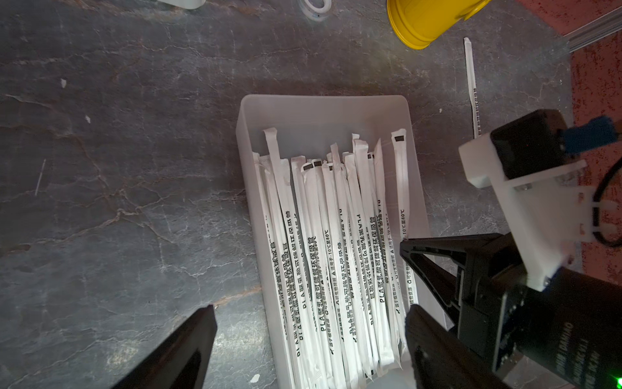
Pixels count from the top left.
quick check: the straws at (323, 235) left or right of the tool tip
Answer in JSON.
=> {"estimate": "right"}
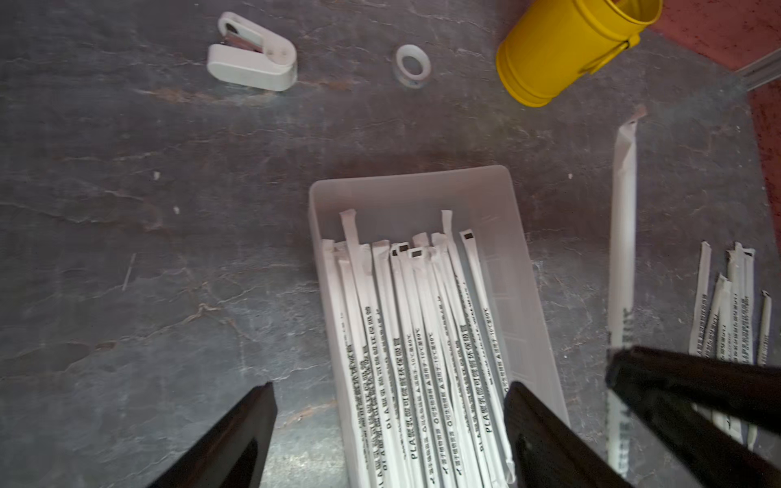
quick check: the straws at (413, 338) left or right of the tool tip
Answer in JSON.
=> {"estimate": "right"}
